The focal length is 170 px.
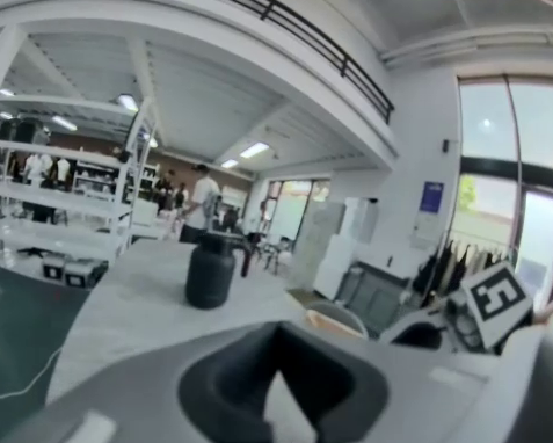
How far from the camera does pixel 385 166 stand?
252.0cm

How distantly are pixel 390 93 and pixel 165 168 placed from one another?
20.504ft

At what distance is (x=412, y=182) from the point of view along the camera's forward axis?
7.298 ft

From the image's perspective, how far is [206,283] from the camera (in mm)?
419

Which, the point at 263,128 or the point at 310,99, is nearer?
the point at 310,99

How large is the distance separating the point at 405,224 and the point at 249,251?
258.6 cm

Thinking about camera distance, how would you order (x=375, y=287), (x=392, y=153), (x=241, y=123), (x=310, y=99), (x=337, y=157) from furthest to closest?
(x=337, y=157)
(x=241, y=123)
(x=392, y=153)
(x=375, y=287)
(x=310, y=99)

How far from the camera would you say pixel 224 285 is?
44.7cm

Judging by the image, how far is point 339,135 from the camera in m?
2.647

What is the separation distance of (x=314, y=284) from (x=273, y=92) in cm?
293.7

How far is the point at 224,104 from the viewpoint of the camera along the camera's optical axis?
2497 mm

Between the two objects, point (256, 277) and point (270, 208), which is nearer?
point (256, 277)

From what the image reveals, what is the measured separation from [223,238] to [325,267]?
250.4 centimetres

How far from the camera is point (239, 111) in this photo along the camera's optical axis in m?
2.645

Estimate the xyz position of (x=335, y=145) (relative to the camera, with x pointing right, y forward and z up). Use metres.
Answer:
(1.085, 3.029, 1.412)

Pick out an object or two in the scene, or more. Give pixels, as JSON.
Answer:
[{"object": "container", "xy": [339, 319]}]

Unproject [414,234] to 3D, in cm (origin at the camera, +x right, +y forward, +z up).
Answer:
(192.3, 206.6, -15.5)

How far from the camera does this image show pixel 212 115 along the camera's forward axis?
9.446 feet
